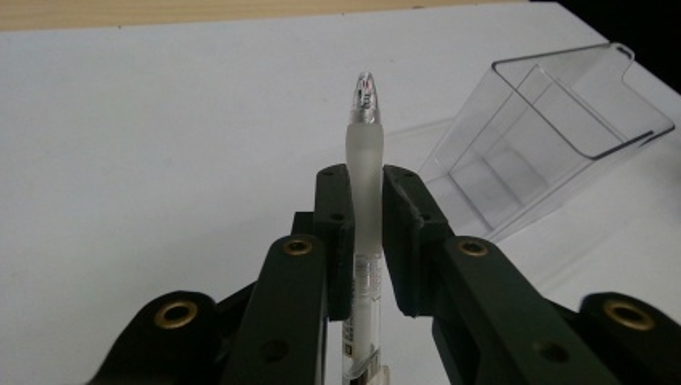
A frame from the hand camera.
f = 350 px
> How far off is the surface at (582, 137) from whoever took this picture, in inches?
8 inches
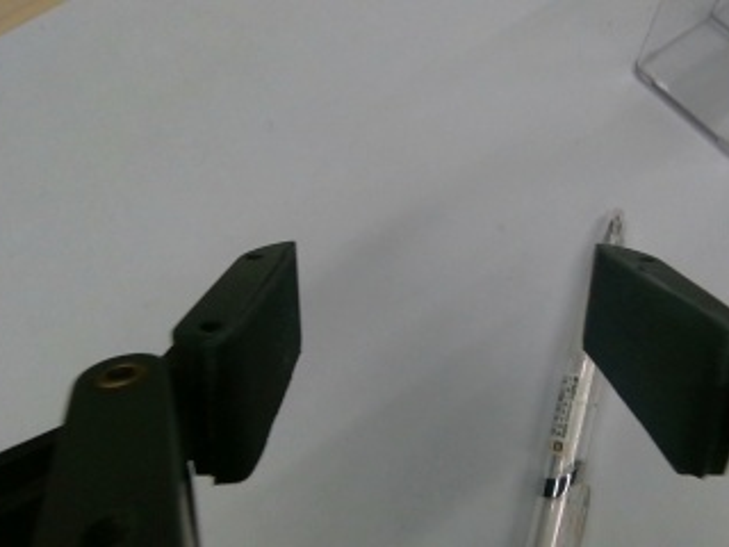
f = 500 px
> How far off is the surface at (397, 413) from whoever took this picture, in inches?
6 inches
